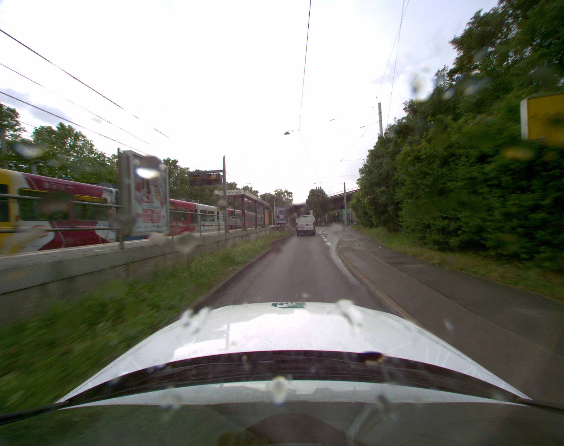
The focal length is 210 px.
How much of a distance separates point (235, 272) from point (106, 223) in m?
8.61

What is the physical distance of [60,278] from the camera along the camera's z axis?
10.1ft

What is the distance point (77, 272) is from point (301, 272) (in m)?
4.87

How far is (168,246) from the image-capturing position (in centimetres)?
569

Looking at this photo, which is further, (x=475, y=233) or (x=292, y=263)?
(x=292, y=263)

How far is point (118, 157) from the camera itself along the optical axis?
14.7 ft

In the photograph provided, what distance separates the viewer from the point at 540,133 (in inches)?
114

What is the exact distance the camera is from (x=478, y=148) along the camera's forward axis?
5214 mm

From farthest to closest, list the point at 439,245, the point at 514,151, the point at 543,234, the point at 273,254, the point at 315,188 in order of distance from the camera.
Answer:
the point at 315,188
the point at 273,254
the point at 439,245
the point at 514,151
the point at 543,234

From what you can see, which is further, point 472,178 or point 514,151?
point 472,178

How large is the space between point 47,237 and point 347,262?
11.0 metres

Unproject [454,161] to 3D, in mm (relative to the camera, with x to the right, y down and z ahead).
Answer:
(4697, -1640, 5877)

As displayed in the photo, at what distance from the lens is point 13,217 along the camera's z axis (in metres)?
6.92

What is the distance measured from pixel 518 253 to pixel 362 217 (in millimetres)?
21960

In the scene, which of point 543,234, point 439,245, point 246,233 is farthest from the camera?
point 246,233

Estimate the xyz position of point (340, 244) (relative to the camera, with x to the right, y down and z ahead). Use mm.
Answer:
(3214, 1342, 12476)

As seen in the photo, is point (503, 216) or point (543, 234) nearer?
point (543, 234)

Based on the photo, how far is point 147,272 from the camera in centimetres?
481

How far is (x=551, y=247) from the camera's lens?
416cm

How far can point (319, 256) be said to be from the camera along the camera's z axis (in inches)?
358

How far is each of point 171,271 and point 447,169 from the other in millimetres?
8132

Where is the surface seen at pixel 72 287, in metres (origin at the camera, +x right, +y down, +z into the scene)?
(-3.25, 0.98, 3.21)

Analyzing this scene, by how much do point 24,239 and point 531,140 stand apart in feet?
43.2
